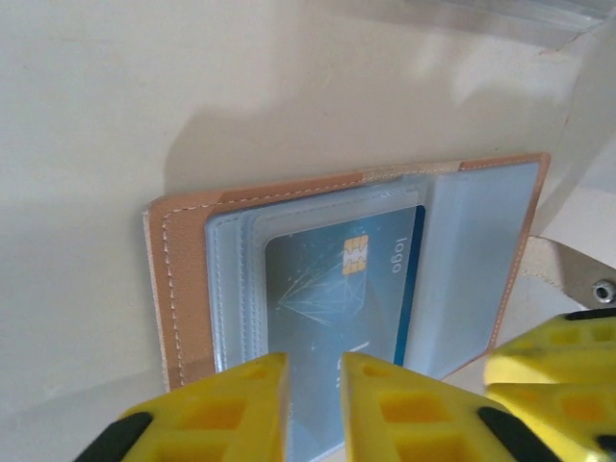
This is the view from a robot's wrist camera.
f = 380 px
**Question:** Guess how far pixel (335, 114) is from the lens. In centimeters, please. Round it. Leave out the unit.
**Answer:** 10

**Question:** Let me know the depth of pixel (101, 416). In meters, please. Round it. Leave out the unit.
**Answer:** 0.09

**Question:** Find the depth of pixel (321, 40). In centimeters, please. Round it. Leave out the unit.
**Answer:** 9

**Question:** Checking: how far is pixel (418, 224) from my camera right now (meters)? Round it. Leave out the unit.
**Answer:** 0.12

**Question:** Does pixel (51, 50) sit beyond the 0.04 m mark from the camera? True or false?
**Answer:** True

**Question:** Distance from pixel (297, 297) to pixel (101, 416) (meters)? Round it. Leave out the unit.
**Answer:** 0.06

